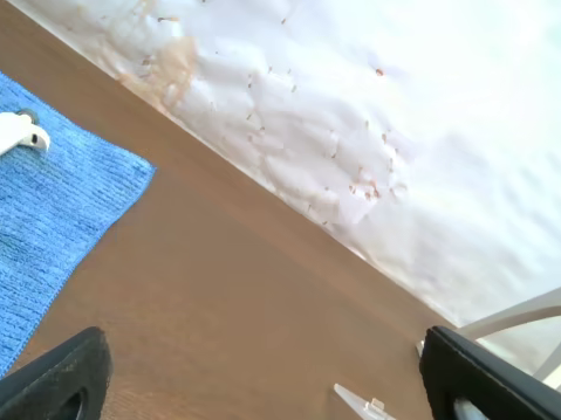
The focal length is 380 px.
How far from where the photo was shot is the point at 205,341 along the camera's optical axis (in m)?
0.314

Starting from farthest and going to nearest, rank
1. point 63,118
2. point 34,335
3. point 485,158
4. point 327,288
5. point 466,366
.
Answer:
1. point 485,158
2. point 327,288
3. point 63,118
4. point 34,335
5. point 466,366

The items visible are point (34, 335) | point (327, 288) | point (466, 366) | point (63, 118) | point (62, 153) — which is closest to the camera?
point (466, 366)

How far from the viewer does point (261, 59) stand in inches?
21.71

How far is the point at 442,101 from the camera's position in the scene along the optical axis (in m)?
0.585

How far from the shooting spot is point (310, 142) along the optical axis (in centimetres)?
60.6

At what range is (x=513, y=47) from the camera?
0.556 metres

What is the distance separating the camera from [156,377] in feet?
0.852

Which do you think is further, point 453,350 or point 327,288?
point 327,288

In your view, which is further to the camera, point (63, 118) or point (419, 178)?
point (419, 178)

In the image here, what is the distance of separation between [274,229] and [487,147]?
0.365 metres

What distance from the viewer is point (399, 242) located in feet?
2.261

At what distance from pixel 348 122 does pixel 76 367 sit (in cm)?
56.0

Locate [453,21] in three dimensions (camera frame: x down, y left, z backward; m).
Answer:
(-0.262, -0.239, -0.539)

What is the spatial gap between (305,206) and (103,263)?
404 millimetres

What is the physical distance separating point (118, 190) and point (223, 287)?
0.143 meters

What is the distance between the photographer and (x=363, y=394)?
16.13 inches

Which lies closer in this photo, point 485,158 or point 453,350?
point 453,350

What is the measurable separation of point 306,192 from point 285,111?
0.457ft

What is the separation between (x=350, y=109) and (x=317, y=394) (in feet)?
1.328

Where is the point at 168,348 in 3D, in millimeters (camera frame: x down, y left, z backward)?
(105, 86, -283)

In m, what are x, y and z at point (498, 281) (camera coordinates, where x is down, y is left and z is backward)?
(0.133, -0.404, -0.730)

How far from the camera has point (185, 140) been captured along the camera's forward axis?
1.847ft
